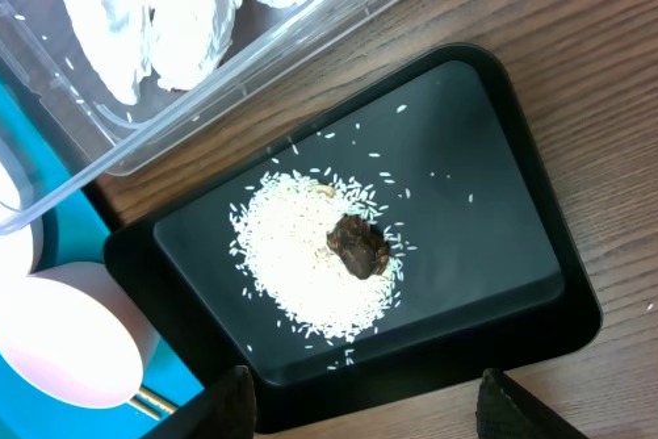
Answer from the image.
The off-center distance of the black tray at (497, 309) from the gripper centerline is 3.5 in right.
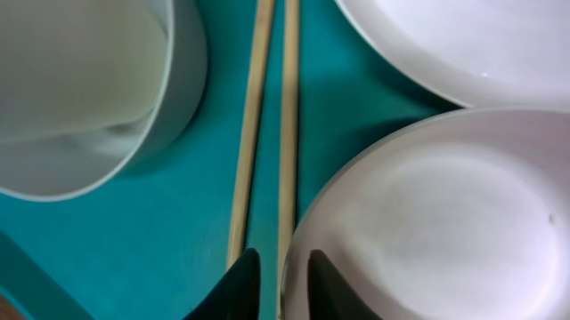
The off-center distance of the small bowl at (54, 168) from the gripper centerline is 3.8 in left.
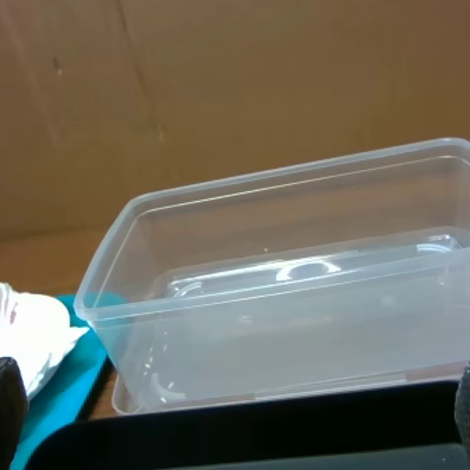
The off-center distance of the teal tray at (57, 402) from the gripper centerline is 5.7 in left.
